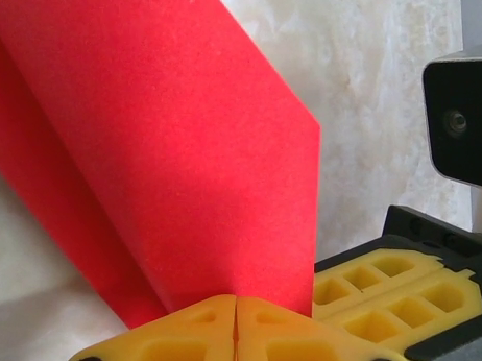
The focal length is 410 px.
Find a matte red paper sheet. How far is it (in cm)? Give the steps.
Pixel: (142, 100)
Endpoints: (15, 187), (230, 14)
Apparent size = √((230 - 15)² + (187 - 14)²) = 276 px
Actual size ≈ 5.8 cm
Distance = focal length · actual size / apparent size = 410 · 5.8 / 276 = 8.6 cm
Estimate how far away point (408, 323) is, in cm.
9.2
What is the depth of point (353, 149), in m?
0.231
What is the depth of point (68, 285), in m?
0.097
